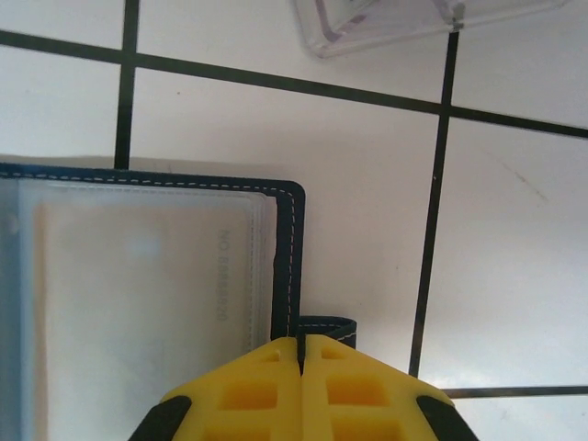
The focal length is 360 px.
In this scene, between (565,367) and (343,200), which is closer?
(343,200)

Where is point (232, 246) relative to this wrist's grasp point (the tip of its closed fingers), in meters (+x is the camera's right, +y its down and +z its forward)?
(-0.020, -0.028, 0.017)

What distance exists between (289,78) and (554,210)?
10.9 centimetres

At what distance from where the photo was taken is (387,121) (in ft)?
0.387

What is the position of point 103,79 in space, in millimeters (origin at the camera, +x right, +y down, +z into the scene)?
(-53, -40, 100)

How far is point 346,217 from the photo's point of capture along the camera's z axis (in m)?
0.118

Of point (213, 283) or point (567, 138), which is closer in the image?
point (213, 283)

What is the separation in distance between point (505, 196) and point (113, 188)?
13.0cm

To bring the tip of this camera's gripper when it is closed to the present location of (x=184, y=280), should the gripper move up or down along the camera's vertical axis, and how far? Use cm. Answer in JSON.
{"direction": "up", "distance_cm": 1.8}

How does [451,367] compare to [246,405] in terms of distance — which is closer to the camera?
[246,405]

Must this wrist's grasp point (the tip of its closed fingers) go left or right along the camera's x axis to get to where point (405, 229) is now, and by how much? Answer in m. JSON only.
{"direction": "right", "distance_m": 0.036}

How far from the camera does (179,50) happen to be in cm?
10.3

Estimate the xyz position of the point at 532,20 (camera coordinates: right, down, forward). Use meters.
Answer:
(0.083, -0.071, 0.125)

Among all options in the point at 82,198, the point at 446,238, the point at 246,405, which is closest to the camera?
the point at 246,405

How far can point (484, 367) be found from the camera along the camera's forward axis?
0.134 meters

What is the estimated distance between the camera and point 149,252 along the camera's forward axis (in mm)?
105

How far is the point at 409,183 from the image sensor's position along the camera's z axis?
0.398ft

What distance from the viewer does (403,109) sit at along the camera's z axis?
119 mm

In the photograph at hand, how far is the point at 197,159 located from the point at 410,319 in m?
0.089

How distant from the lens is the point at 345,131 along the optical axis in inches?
4.54

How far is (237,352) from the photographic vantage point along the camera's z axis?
0.367 feet

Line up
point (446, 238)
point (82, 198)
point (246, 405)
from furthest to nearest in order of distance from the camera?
1. point (446, 238)
2. point (82, 198)
3. point (246, 405)

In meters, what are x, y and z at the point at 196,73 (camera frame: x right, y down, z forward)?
(-0.028, -0.044, 0.105)

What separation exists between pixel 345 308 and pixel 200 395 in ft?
0.215

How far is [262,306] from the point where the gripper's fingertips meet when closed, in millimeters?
24

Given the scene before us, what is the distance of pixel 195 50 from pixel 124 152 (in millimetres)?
36

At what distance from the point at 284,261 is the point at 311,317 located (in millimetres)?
21
